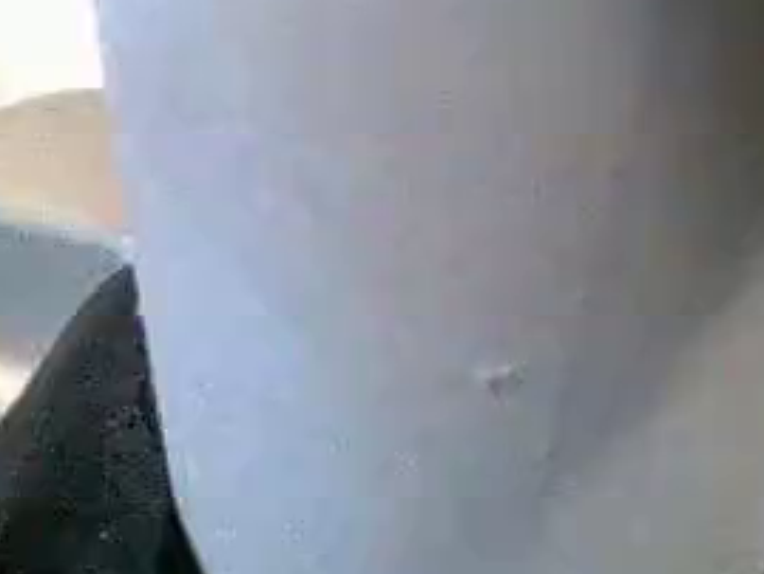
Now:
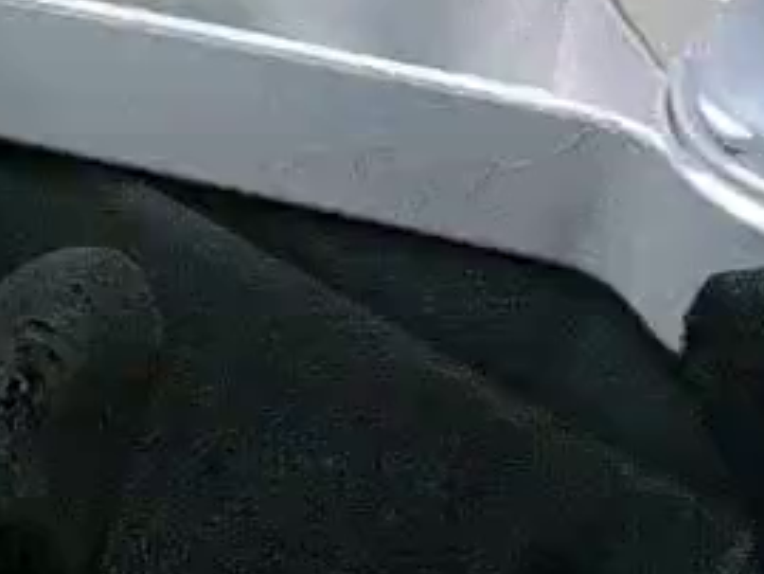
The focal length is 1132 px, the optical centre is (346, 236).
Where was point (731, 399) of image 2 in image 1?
on the gripper
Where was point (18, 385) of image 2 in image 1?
on the gripper
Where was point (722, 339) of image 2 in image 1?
on the gripper
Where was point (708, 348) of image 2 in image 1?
on the gripper
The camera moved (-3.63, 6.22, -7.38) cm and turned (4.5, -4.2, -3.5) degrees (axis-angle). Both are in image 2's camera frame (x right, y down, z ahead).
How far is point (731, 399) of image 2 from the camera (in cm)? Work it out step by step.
Match in image 1: it moves with the camera, so can't triangulate
Depth by eye ≈ 9.5 cm
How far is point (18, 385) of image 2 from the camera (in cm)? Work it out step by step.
Match in image 1: it moves with the camera, so can't triangulate
Depth by eye ≈ 8.0 cm
